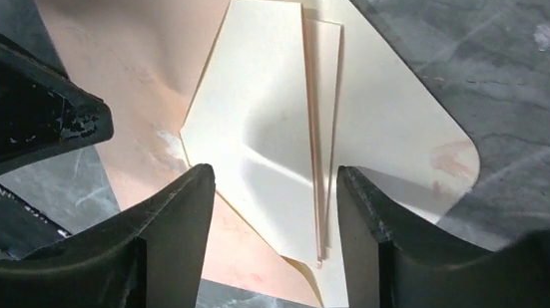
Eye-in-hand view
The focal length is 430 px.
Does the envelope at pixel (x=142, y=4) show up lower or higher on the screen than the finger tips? higher
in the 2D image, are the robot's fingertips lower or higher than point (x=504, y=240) higher
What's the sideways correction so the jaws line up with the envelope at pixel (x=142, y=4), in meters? left by 0.050 meters
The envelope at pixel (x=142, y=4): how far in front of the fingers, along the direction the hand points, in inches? 2.1 inches
